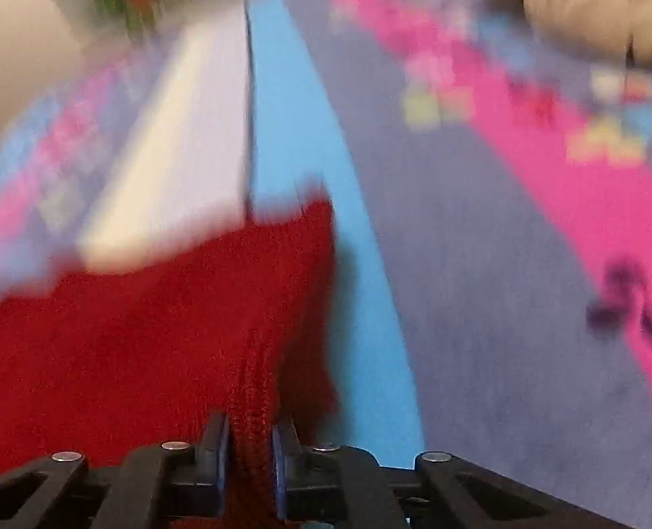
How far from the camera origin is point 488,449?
22.6cm

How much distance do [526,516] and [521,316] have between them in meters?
0.23

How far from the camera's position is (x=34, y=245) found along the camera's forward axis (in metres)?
0.59

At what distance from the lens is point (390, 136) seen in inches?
19.52

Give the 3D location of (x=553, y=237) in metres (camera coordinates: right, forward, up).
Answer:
(0.159, 0.322, 0.021)

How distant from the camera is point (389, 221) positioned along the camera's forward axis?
1.268 feet

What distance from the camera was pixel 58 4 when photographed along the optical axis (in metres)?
1.74

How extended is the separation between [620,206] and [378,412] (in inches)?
9.40

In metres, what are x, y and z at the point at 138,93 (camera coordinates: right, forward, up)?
(-0.406, 1.016, 0.391)

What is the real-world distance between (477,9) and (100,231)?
717 mm

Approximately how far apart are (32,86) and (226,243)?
2.09 metres

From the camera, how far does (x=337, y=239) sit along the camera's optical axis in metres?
0.39

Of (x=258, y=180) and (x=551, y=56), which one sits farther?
(x=551, y=56)

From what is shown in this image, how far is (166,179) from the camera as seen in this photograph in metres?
0.58

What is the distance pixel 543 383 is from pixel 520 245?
111mm

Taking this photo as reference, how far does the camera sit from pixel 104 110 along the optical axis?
1.01 metres

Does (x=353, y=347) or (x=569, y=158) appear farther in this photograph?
(x=569, y=158)

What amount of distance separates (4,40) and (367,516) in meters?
2.37

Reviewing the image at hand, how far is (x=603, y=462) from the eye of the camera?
201 mm

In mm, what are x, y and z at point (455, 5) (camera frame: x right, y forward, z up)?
(255, 825, 483)

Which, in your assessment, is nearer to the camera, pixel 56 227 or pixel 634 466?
pixel 634 466

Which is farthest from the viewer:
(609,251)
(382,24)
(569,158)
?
(382,24)

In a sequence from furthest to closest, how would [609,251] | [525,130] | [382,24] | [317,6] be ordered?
[317,6]
[382,24]
[525,130]
[609,251]
